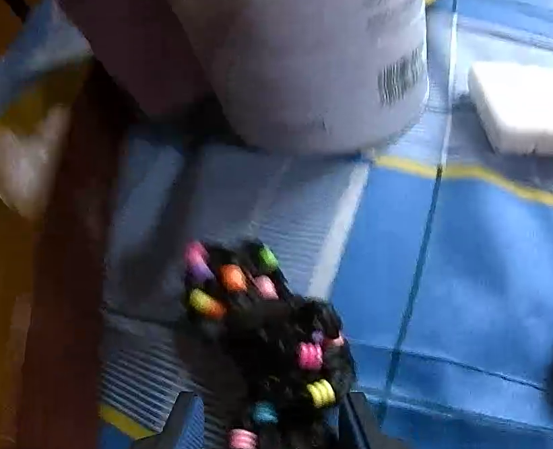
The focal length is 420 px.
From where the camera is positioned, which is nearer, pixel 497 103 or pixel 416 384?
pixel 416 384

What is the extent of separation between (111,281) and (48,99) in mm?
184

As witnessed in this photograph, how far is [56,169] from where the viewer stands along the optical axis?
18.5 centimetres

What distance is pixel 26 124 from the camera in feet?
0.963

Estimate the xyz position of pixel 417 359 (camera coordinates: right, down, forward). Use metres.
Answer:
(0.052, 0.048, 0.139)

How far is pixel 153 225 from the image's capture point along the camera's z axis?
0.214 meters

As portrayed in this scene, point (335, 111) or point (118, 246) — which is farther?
point (118, 246)

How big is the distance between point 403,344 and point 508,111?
4.89 inches

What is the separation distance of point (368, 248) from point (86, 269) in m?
0.136

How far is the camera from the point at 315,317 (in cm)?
12.9

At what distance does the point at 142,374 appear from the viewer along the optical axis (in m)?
0.162

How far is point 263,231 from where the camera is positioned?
0.623 ft

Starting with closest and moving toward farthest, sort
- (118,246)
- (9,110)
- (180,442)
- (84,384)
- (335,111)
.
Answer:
(180,442) < (84,384) < (335,111) < (118,246) < (9,110)

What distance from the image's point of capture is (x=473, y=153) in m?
0.187

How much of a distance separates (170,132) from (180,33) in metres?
0.065

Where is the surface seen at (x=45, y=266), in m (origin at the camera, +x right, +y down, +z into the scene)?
(-0.099, 0.015, 0.158)

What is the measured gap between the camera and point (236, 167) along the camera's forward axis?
0.220m

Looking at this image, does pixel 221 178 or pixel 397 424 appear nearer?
pixel 397 424

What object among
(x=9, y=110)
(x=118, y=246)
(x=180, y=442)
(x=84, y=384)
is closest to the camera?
(x=180, y=442)

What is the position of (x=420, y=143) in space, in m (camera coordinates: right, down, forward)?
(0.072, -0.043, 0.199)

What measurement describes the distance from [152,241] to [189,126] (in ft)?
0.281

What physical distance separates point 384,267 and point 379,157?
62 mm

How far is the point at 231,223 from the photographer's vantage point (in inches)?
7.79
